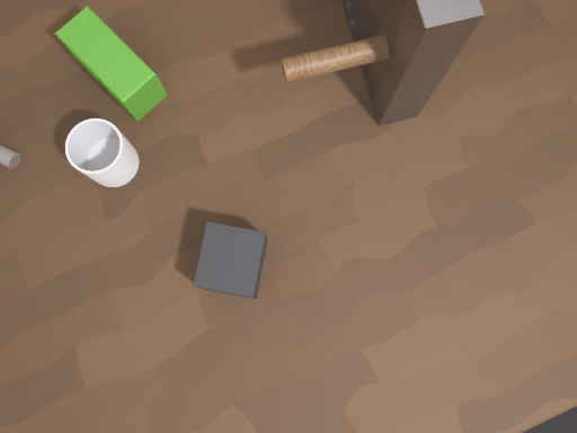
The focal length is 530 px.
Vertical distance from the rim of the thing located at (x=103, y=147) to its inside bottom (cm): 3 cm
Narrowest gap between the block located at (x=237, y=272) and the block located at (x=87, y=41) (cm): 8 cm
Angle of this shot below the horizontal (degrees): 80°
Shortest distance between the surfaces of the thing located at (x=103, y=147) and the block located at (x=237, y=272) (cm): 6 cm
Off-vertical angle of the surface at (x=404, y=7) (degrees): 0°
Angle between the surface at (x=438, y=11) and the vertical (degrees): 90°
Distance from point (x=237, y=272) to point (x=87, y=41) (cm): 16 cm
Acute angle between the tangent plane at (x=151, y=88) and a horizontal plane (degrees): 90°
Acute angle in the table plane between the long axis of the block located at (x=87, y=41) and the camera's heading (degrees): 45°
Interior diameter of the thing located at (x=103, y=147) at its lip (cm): 3 cm
